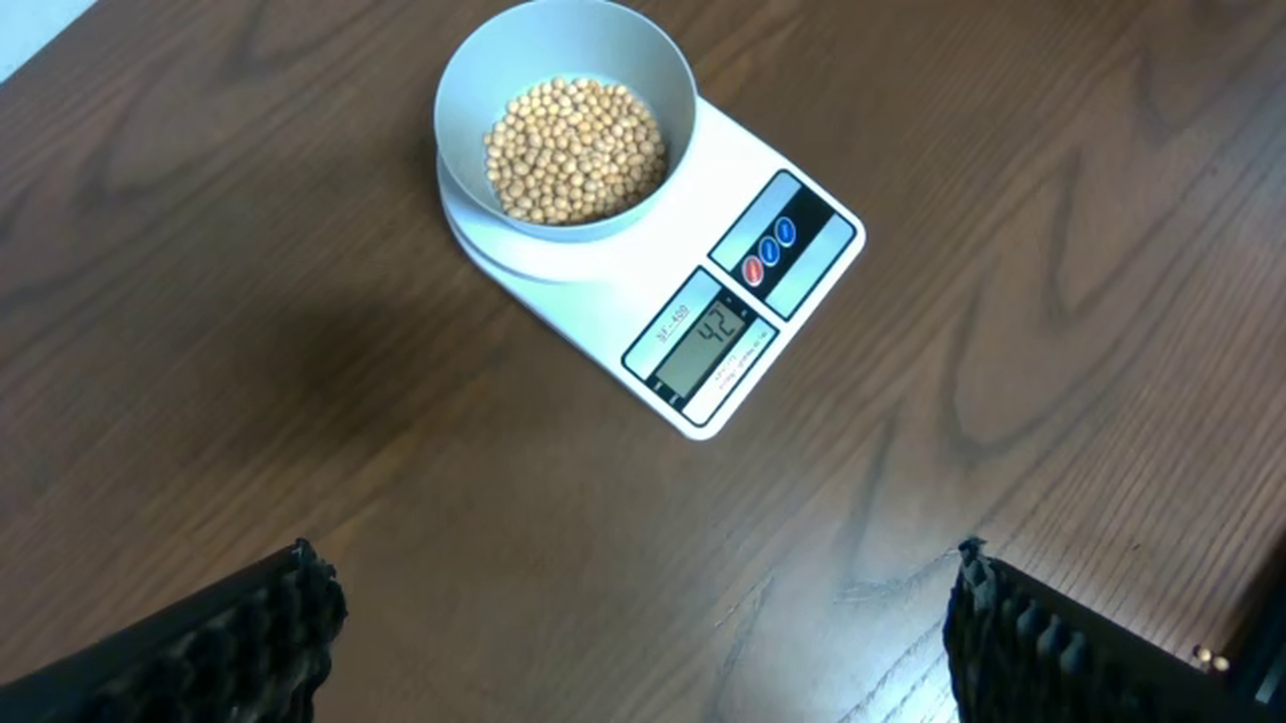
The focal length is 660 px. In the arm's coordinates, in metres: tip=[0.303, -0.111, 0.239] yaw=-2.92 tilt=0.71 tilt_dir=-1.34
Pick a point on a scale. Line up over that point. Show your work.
Scale: pixel (680, 298)
Spot straight below the gripper: (647, 547)
Gap right in the image ≈ 0.016 m
Gap up in the image ≈ 0.127 m
Image right, in the arm's axes = (cos(yaw), sin(yaw)) = (cos(-2.92), sin(-2.92)) = (-0.976, -0.220)
Image up, in the arm's axes = (-sin(yaw), cos(yaw)) = (0.220, -0.976)
Move = gap right × image right + gap up × image up = 0.016 × (-0.976, -0.220) + 0.127 × (0.220, -0.976) = (0.012, -0.127) m
New position = tip + move = (0.303, -0.111) + (0.012, -0.127) = (0.315, -0.238) m
Length of the move = √(0.012² + (-0.127)²) = 0.128 m
Lined up to begin with (within 0.02 m)? 0.128 ≥ 0.02, so no
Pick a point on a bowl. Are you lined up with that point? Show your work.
Bowl: pixel (555, 39)
Spot straight below the gripper: (647, 547)
Gap right in the image ≈ -0.047 m
Gap up in the image ≈ 0.245 m
Image right, in the arm's axes = (cos(yaw), sin(yaw)) = (cos(-2.92), sin(-2.92)) = (-0.976, -0.220)
Image up, in the arm's axes = (-sin(yaw), cos(yaw)) = (0.220, -0.976)
Move = gap right × image right + gap up × image up = -0.047 × (-0.976, -0.220) + 0.245 × (0.220, -0.976) = (0.100, -0.229) m
New position = tip + move = (0.303, -0.111) + (0.100, -0.229) = (0.403, -0.340) m
Length of the move = √(0.100² + (-0.229)²) = 0.250 m
Lined up (within 0.02 m)? 0.250 ≥ 0.02, so no
